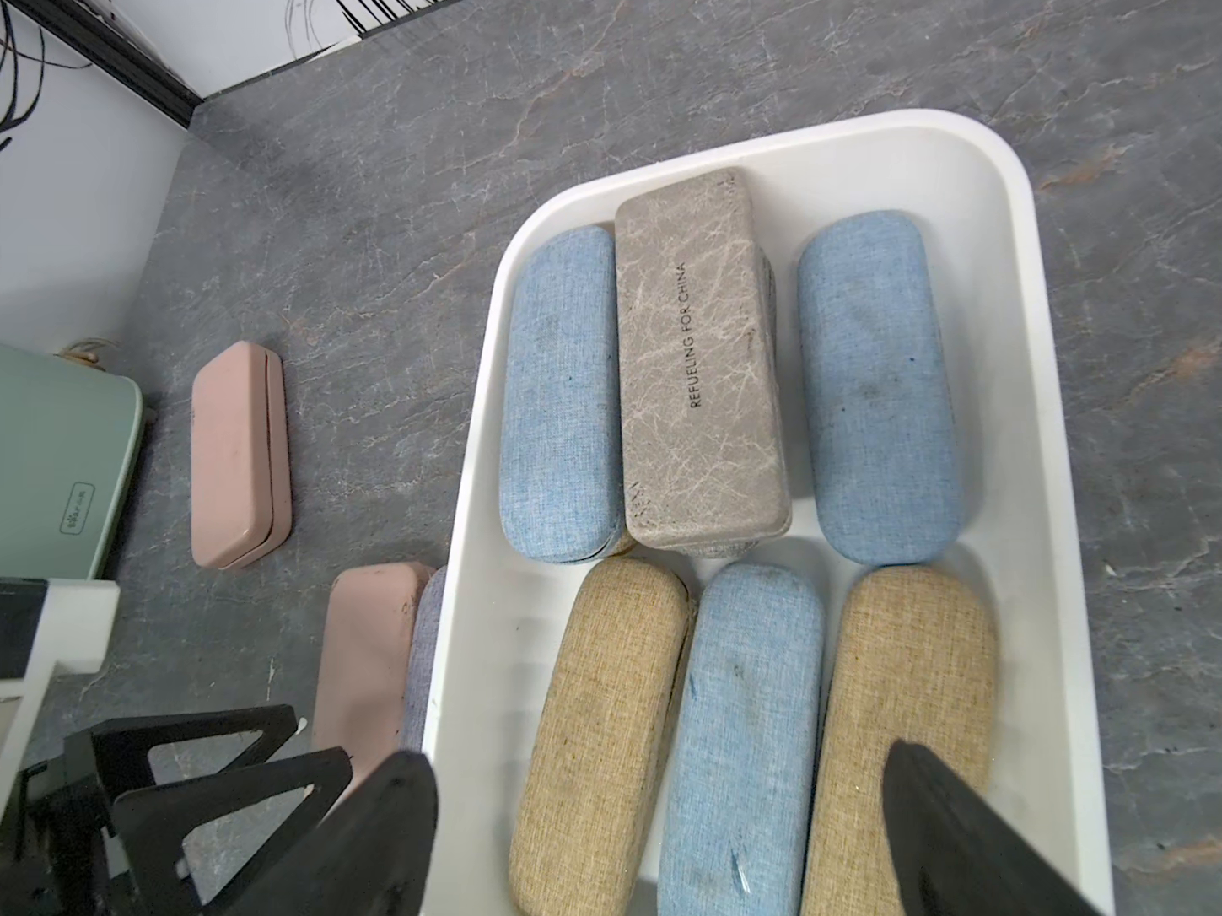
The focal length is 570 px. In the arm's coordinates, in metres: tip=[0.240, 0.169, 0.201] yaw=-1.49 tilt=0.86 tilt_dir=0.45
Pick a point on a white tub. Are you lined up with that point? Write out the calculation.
White tub: at (1040, 476)
Going straight down, the gripper lands at: (805, 708)
Error right in the picture ≈ 0.088 m
Error up in the picture ≈ 0.072 m
Picture right, in the arm's axes = (cos(yaw), sin(yaw)) = (cos(-1.49), sin(-1.49)) = (0.081, -0.997)
Picture up, in the arm's axes = (-sin(yaw), cos(yaw)) = (0.997, 0.081)
Move = error right · picture right + error up · picture up = 0.088 · (0.081, -0.997) + 0.072 · (0.997, 0.081) = (0.079, -0.082) m
New position = tip + move = (0.240, 0.169) + (0.079, -0.082) = (0.319, 0.087) m
Distance to move = √(0.079² + (-0.082)²) = 0.114 m
Lined up (within 0.02 m)? 0.114 ≥ 0.02, so no
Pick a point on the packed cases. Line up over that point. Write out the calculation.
Packed cases: at (706, 360)
Going straight down, the gripper lands at: (805, 708)
Error right in the picture ≈ -0.027 m
Error up in the picture ≈ 0.131 m
Picture right, in the arm's axes = (cos(yaw), sin(yaw)) = (cos(-1.49), sin(-1.49)) = (0.081, -0.997)
Picture up, in the arm's axes = (-sin(yaw), cos(yaw)) = (0.997, 0.081)
Move = error right · picture right + error up · picture up = -0.027 · (0.081, -0.997) + 0.131 · (0.997, 0.081) = (0.128, 0.038) m
New position = tip + move = (0.240, 0.169) + (0.128, 0.038) = (0.368, 0.207) m
Distance to move = √(0.128² + 0.038²) = 0.134 m
Lined up already (within 0.02 m)? 0.134 ≥ 0.02, so no
